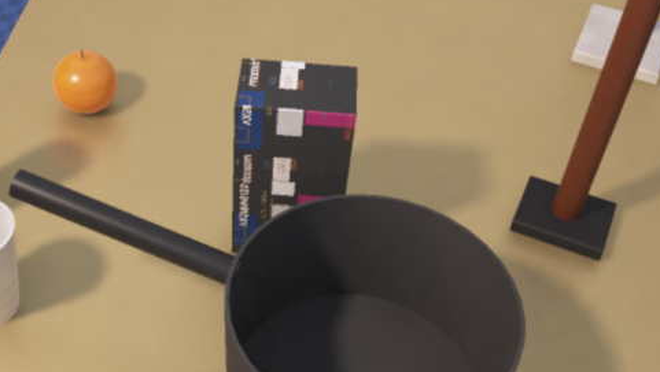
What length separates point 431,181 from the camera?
0.878 metres

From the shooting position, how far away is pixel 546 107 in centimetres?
97.2

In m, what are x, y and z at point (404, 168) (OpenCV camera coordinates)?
(0.070, -0.017, 0.888)

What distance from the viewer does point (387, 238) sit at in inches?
28.34

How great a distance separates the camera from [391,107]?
95.1cm

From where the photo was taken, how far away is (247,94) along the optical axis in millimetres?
688

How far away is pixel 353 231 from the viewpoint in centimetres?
71.7

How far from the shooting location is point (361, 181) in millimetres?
870

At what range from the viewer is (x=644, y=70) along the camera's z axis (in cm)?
100.7

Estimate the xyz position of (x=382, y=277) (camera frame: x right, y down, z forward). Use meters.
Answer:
(0.041, 0.074, 0.751)

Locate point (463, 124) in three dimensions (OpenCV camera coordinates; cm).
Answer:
(13.3, -6.2, 94.2)

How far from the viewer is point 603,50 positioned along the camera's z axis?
3.367ft
